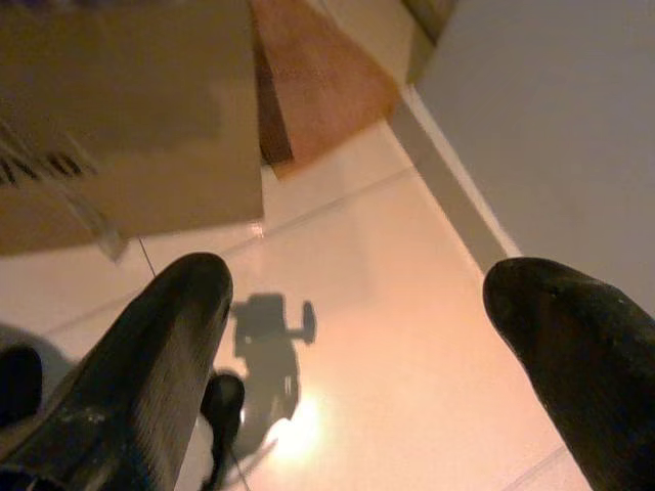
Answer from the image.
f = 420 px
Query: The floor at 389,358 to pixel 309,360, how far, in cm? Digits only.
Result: 12.8
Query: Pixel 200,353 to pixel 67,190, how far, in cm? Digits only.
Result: 54.2
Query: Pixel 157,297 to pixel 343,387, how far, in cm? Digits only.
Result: 61.0
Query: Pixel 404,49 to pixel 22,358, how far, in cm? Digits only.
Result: 85.5
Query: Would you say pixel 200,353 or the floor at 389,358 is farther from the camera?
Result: floor at 389,358
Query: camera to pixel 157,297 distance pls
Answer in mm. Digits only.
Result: 75
